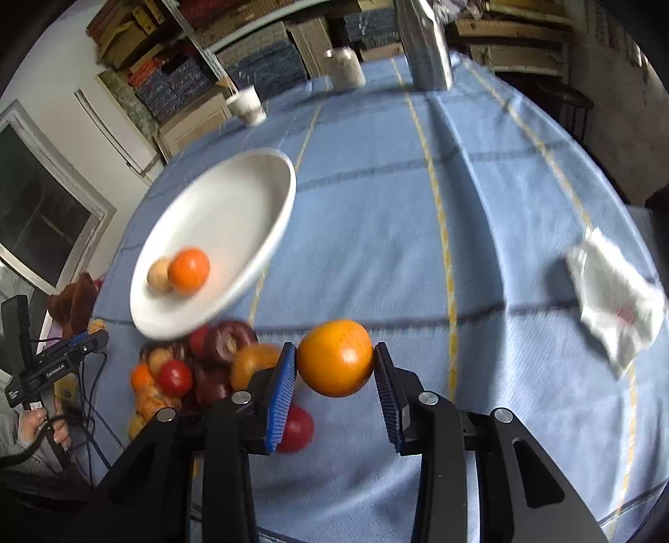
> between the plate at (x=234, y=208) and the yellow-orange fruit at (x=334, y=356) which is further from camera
the plate
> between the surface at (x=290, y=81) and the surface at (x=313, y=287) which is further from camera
the surface at (x=290, y=81)
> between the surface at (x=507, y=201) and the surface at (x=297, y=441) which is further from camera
the surface at (x=507, y=201)
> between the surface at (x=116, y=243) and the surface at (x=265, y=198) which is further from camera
the surface at (x=116, y=243)
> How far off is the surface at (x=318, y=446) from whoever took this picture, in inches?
5.5 inches
